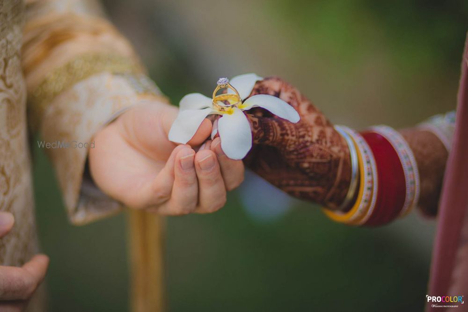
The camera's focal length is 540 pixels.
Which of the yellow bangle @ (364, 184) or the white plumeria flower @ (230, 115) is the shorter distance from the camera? The white plumeria flower
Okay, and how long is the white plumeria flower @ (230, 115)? Roughly 0.075 m
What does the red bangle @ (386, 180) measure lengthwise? Roughly 0.064 m
